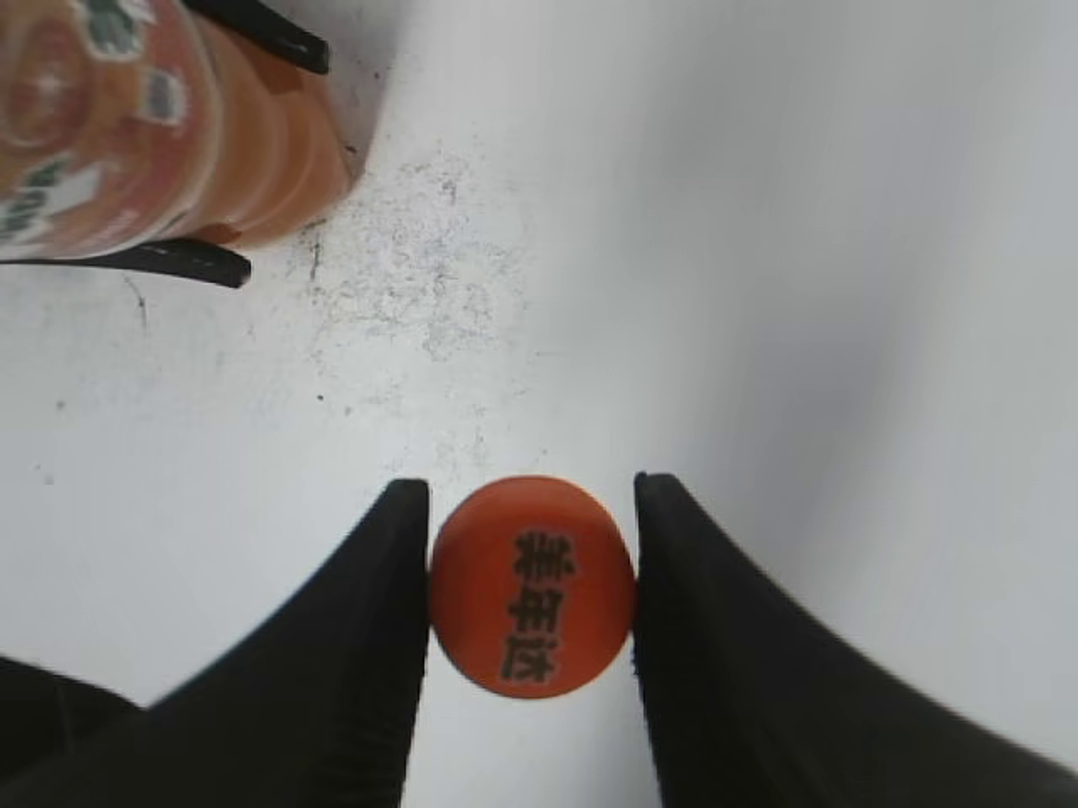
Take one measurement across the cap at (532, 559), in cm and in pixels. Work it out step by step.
True size ≈ 3.0 cm
Edge pixels: (532, 477), (532, 699)
Apparent size = 699 − 477 = 222 px
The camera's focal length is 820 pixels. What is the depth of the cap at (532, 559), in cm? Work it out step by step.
Distance from the camera = focal length × true size ÷ apparent size = 820 × 3.0 ÷ 222 = 11.1 cm
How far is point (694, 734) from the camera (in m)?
0.083
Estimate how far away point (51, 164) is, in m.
0.119
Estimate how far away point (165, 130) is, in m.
0.145
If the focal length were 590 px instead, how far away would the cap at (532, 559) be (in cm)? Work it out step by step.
Distance from the camera = focal length × true size ÷ apparent size = 590 × 3.0 ÷ 222 = 8.0 cm
